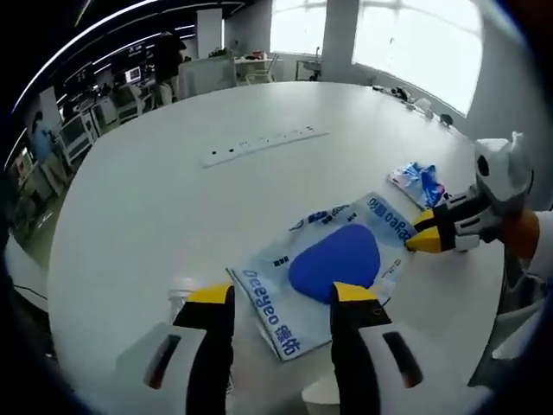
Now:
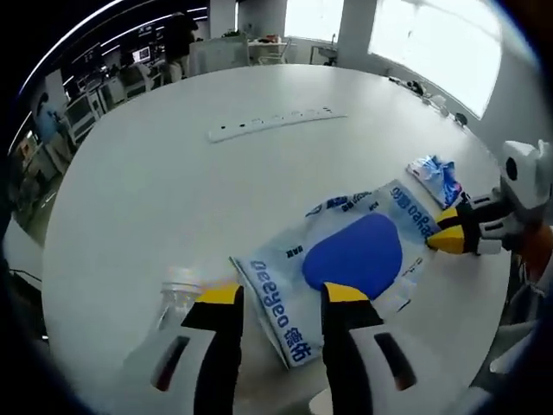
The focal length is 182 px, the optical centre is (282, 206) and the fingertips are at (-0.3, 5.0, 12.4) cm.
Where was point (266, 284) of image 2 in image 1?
[258, 289]
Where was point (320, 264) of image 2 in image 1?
[305, 271]
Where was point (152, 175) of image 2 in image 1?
[150, 199]
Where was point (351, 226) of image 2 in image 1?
[330, 237]
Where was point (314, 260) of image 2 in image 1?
[299, 268]
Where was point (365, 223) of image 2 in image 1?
[344, 233]
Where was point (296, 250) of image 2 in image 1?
[282, 260]
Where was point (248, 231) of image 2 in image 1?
[240, 246]
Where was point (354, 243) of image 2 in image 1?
[333, 251]
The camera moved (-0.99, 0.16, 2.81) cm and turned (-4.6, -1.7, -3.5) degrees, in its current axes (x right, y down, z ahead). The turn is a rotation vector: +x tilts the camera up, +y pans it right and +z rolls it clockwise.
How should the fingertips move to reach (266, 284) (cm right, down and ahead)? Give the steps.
In image 1: (258, 289)
Lens distortion: too large to triangulate
Estimated depth ≈ 12.7 cm
Right of the camera ≈ -1.2 cm
Down from the camera ≈ 5.9 cm
Offset = (right, down, depth) - fingertips = (-1.2, 5.9, 12.7) - (-0.3, 5.0, 12.4) = (-0.9, 0.9, 0.3) cm
If I closed now, would that point be between the fingertips? yes
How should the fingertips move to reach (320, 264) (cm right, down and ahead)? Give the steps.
In image 1: (305, 271)
Lens distortion: too large to triangulate
Estimated depth ≈ 14.8 cm
Right of the camera ≈ 3.3 cm
Down from the camera ≈ 5.0 cm
Offset = (right, down, depth) - fingertips = (3.3, 5.0, 14.8) - (-0.3, 5.0, 12.4) = (3.6, 0.0, 2.4) cm
If I closed now, would that point be between the fingertips? no
